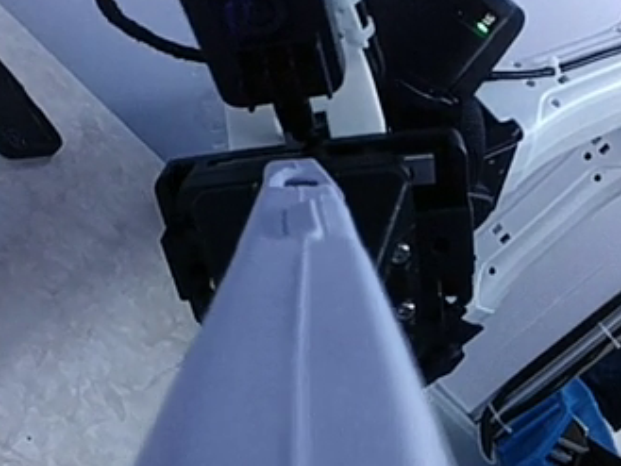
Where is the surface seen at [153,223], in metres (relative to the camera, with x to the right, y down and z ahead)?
(-0.138, -0.009, 0.577)

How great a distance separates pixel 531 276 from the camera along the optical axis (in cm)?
76.4

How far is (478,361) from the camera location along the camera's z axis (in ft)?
2.638

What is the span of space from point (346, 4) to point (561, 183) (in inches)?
14.52

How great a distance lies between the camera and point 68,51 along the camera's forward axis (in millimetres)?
735

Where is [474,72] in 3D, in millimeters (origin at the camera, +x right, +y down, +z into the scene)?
(67, -66, 263)

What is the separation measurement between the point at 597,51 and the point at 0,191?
16.00 inches

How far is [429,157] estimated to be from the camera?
0.199 meters

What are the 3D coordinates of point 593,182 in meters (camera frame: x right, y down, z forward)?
(0.221, -0.040, 0.489)

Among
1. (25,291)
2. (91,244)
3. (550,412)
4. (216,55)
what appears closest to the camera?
(216,55)

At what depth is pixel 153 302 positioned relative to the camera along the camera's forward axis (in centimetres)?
49.3

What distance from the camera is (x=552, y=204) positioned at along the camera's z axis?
0.503 metres

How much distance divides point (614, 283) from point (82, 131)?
624mm

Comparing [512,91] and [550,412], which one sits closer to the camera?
[512,91]

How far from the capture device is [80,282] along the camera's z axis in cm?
43.9

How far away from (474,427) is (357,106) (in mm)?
697

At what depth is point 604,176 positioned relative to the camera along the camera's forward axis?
0.484 m

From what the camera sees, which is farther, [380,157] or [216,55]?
[380,157]

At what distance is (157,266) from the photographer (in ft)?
1.746

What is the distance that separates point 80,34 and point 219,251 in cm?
61.6

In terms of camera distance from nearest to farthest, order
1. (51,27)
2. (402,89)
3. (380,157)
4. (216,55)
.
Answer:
(216,55), (380,157), (402,89), (51,27)

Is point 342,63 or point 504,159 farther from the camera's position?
point 504,159

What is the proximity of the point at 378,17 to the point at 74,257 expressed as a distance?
29.6 cm
